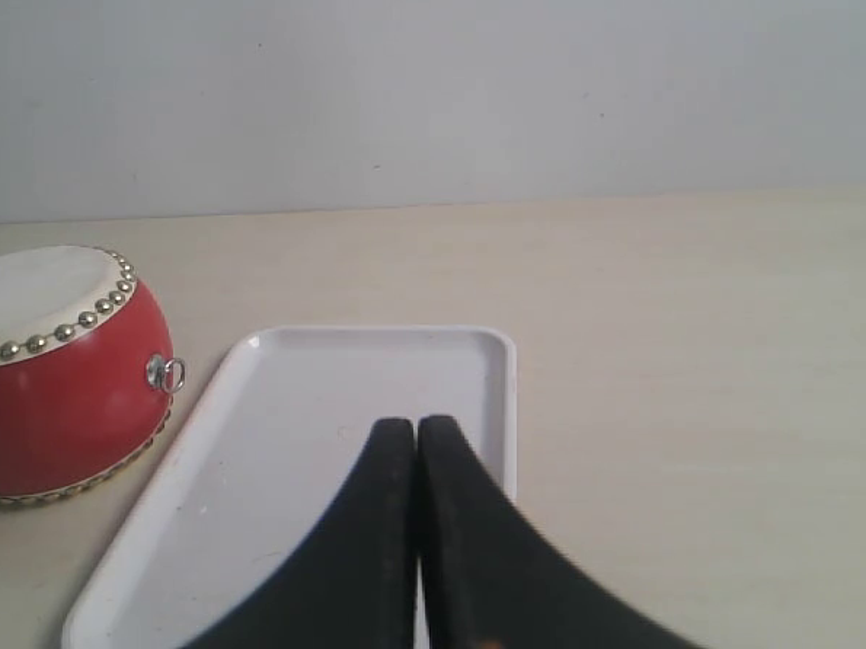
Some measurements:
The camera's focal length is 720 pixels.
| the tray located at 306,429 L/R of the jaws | left |
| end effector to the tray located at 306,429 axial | 259 mm |
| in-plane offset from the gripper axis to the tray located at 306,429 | 56 mm left, 163 mm down |
